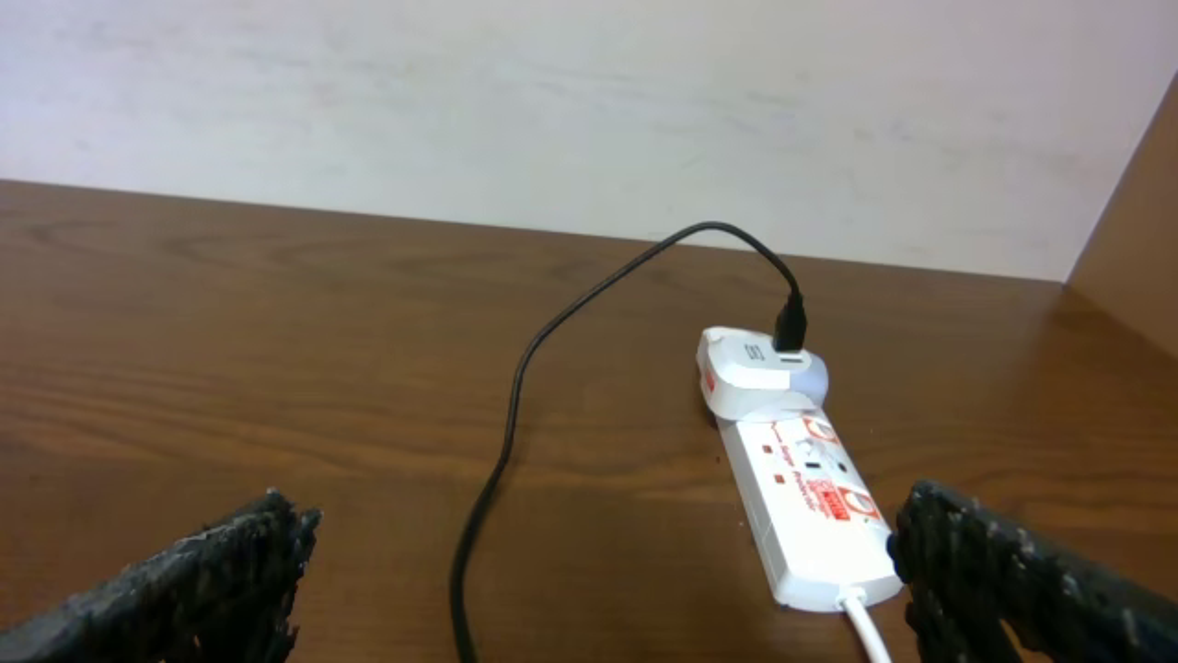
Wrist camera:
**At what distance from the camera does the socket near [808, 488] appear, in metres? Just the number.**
0.303

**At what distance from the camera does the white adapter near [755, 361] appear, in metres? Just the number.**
0.341

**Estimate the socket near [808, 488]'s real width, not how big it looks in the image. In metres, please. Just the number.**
0.063

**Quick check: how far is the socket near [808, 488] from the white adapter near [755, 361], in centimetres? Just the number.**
7.5

